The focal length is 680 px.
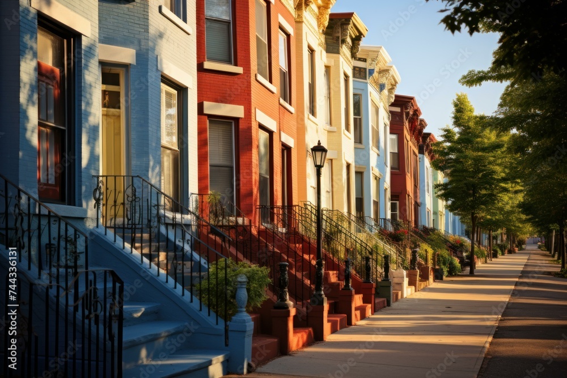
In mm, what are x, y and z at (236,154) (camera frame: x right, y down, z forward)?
(-1032, -750, 14891)

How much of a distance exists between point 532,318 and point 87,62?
11459 mm

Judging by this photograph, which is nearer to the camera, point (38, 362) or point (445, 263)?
point (38, 362)

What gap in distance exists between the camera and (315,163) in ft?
42.1

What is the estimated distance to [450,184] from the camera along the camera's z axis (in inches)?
1382

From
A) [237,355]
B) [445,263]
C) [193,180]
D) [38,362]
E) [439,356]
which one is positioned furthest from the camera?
[445,263]

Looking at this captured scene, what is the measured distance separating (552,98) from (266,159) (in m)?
6.67

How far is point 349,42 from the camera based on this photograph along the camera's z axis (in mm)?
24516

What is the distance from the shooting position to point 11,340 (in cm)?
691

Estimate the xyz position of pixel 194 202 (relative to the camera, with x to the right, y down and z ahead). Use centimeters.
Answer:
(-173, 27, 1318)

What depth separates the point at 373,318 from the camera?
15320 mm

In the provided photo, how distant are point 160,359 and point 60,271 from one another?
1820 mm

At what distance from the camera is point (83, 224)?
9.48 m

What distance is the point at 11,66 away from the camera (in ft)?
27.0

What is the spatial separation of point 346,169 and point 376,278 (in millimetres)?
7180

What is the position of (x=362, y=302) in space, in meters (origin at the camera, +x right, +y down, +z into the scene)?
(1.86, 2.67, 15.91)

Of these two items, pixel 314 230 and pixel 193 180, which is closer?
pixel 193 180

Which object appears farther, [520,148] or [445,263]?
[445,263]

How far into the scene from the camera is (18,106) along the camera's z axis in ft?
26.9

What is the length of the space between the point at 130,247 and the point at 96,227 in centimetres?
59

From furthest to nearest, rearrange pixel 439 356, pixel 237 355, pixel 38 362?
pixel 439 356
pixel 237 355
pixel 38 362

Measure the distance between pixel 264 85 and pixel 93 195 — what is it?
23.3 ft

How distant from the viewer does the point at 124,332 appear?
7.86 m
